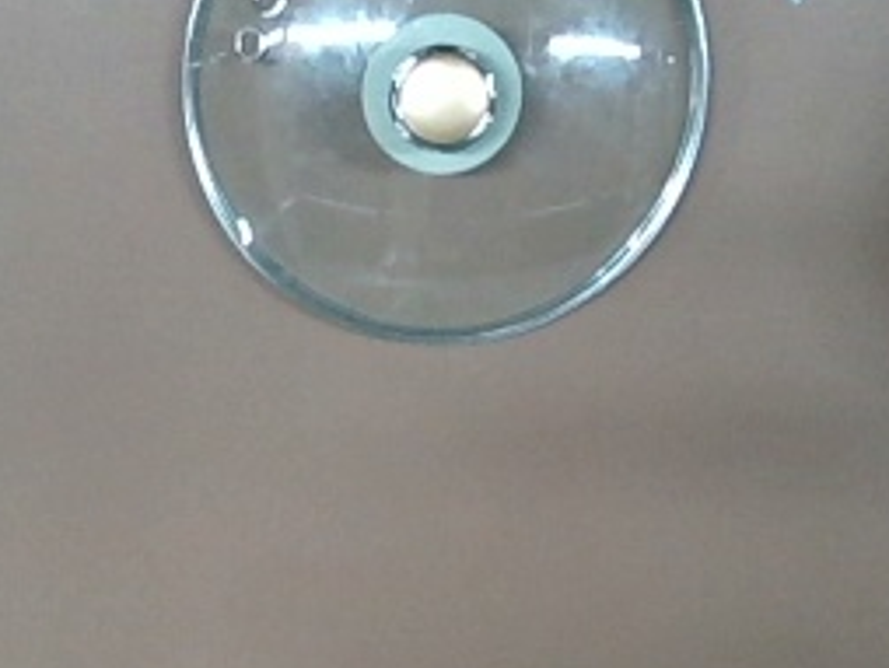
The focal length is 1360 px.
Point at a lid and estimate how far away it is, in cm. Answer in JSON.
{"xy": [449, 75], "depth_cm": 57.4}
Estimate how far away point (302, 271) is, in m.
0.652
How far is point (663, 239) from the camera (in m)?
0.643
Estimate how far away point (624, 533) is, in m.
0.678
